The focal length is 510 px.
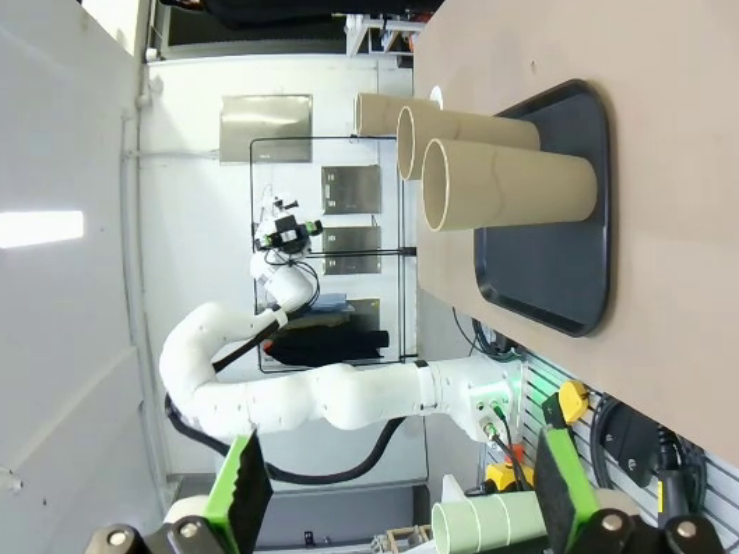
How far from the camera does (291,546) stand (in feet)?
15.282

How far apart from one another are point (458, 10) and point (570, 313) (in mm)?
587

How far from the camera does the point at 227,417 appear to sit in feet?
3.174

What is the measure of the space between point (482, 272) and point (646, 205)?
374 millimetres

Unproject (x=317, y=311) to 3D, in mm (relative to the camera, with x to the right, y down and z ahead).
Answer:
(-421, 282, 4100)

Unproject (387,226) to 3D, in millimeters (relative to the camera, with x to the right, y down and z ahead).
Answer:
(153, -429, 4298)

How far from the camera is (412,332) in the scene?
14.261 feet

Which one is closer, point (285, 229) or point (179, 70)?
point (285, 229)

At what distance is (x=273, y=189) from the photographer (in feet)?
13.744

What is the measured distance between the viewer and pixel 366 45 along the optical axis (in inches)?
136.63

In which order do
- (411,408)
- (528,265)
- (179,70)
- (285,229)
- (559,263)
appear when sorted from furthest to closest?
(179,70) → (285,229) → (411,408) → (528,265) → (559,263)

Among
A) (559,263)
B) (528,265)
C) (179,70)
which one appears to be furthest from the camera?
(179,70)

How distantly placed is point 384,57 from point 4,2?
10.425ft

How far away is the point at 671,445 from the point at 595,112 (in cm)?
38.1

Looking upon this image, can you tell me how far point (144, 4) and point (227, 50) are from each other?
90.9cm

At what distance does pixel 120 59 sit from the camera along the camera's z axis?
11.533 feet

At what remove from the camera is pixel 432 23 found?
0.960m

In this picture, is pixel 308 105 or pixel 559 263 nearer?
pixel 559 263

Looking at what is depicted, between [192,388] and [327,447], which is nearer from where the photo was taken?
[192,388]

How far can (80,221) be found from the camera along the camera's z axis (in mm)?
3017

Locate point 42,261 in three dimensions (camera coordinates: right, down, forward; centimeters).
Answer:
(-187.5, -10.9, 249.3)

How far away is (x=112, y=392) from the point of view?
3384 millimetres

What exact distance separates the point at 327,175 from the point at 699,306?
4.057 m
